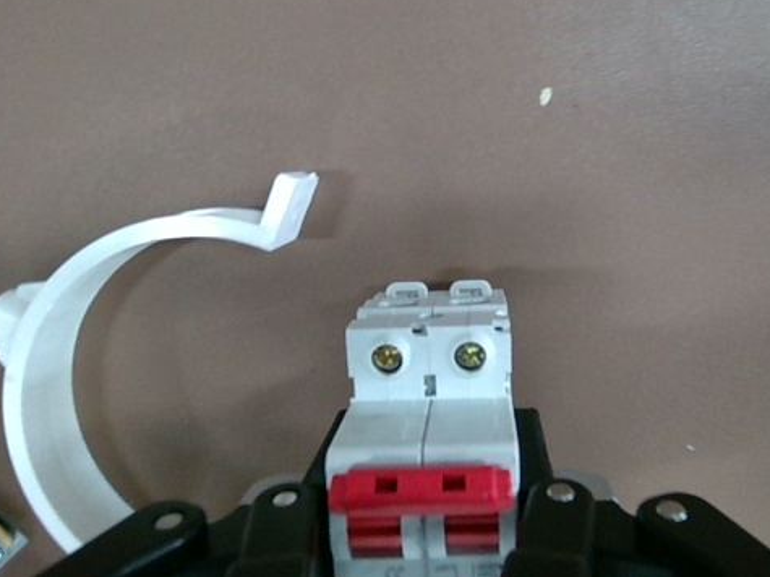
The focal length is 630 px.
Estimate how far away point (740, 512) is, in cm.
19.3
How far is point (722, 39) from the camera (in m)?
0.177
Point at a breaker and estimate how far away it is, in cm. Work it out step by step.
Position in the image: (425, 412)
Endpoints: (331, 440), (517, 440)
Size in pixels = 517 - 331 = 186 px
True size ≈ 3.7 cm
Distance = focal length · true size / size in pixels = 630 · 3.7 / 186 = 12.5 cm
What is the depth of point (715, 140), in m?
0.180
